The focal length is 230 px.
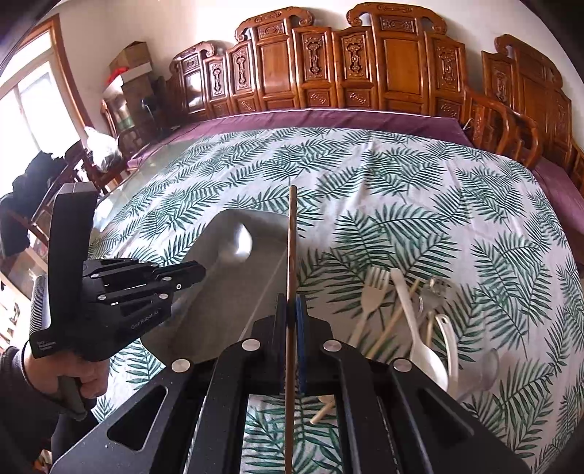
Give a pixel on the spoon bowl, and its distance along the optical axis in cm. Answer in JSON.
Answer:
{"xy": [237, 243], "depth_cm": 31.1}

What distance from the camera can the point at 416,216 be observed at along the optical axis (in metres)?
0.29

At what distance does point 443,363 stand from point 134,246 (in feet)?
1.75

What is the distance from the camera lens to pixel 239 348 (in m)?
0.07

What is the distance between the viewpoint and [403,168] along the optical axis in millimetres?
376

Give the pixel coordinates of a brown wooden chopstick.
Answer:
(290,248)

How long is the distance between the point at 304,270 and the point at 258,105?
4.303 ft

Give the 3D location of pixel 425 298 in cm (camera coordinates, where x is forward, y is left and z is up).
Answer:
(21.6, -15.2, -5.9)

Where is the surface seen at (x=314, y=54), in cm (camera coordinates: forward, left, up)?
(87.4, -12.7, 102.8)

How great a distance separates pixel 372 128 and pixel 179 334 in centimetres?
91.5

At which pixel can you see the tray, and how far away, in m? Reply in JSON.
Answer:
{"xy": [208, 310], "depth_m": 0.259}

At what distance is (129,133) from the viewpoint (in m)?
1.22

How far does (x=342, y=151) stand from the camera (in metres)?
0.45

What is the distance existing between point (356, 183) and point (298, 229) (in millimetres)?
140

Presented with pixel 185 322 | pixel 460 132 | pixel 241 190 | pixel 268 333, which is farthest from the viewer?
pixel 460 132

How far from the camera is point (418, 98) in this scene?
79.8cm

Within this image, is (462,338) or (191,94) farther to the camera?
(191,94)

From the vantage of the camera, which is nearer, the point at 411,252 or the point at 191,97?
the point at 411,252

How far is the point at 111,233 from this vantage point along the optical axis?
44.4 centimetres

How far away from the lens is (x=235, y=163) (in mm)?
506
